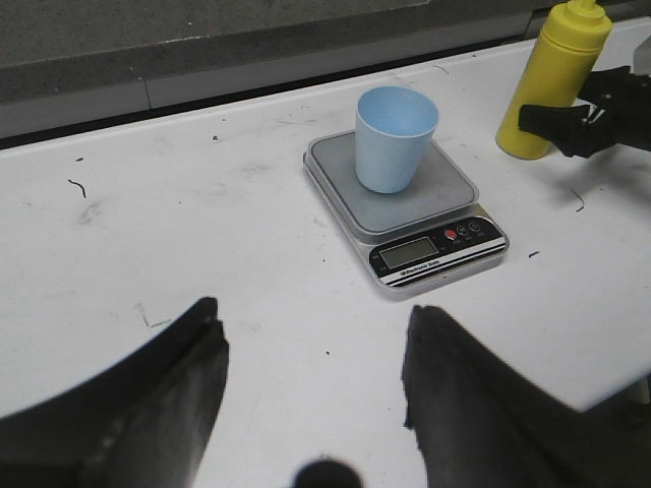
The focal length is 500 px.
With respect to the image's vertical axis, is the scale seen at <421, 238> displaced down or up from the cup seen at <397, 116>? Down
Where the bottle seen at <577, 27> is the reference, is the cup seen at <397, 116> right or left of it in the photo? Left
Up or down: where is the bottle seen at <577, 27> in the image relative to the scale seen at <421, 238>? Up
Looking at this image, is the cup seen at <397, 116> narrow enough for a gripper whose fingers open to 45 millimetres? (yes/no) No
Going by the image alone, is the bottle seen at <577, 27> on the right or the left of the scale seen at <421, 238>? Right
